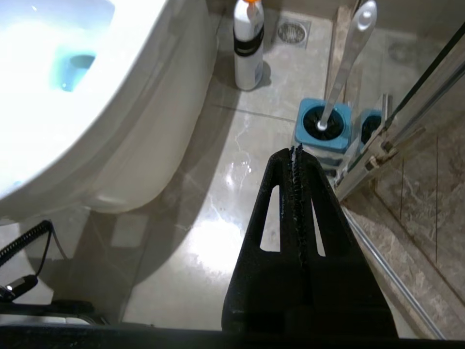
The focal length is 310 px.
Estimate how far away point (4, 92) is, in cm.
49.0
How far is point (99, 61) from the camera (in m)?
0.346
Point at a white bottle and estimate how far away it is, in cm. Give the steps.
Pixel: (248, 46)
Edges: (233, 45), (263, 45)
Size in the image = 263 - 233 = 30 px
Actual size ~ 6.8 cm
Depth = focal length * actual size / size in the image = 310 * 6.8 / 30 = 70.3 cm
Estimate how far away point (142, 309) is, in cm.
63.2
